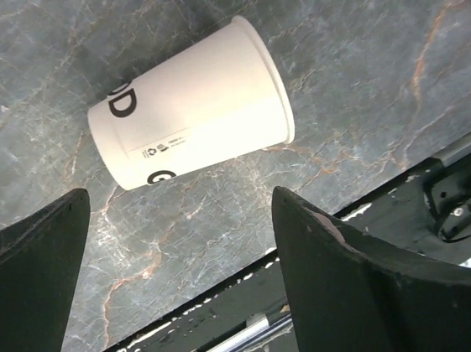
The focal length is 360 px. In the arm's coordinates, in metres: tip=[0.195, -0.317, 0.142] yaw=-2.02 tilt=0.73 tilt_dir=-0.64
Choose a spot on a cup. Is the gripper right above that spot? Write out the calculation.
Cup: at (201, 112)
Going straight down, the gripper lands at: (160, 162)
Offset right in the picture ≈ 0.022 m
Offset up in the picture ≈ 0.031 m
Picture right, in the arm's axes = (cos(yaw), sin(yaw)) = (cos(-2.02), sin(-2.02)) = (-0.434, -0.901)
Picture up, in the arm's axes = (-sin(yaw), cos(yaw)) = (0.901, -0.434)
Move = offset right × picture right + offset up × picture up = 0.022 × (-0.434, -0.901) + 0.031 × (0.901, -0.434) = (0.018, -0.033) m
New position = tip + move = (0.195, -0.317) + (0.018, -0.033) = (0.213, -0.350) m
Distance to move = √(0.018² + (-0.033)²) = 0.038 m
Lined up (within 0.02 m)? 0.038 ≥ 0.02, so no
